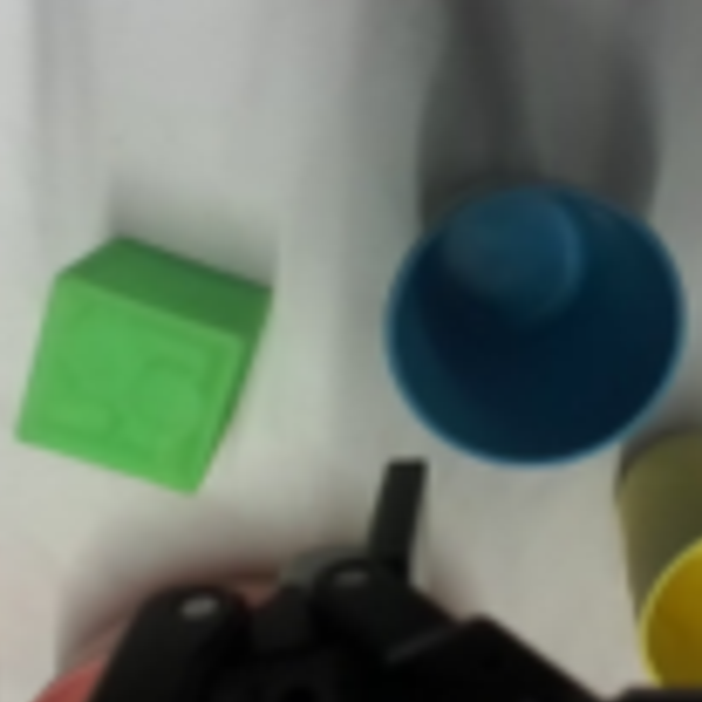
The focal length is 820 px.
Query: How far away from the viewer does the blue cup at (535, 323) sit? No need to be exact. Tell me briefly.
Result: Roughly 287 millimetres from the viewpoint.
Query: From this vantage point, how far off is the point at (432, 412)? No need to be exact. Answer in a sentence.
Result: I'd say 240 millimetres.
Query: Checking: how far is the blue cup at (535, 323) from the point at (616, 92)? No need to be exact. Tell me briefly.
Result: Approximately 83 millimetres.
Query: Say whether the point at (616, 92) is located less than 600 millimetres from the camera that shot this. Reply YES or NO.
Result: YES
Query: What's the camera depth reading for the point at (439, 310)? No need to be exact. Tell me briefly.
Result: Maybe 281 millimetres.
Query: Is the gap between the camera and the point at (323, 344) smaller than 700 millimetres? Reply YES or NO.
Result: YES
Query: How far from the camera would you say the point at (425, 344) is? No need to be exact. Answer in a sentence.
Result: I'd estimate 265 millimetres.
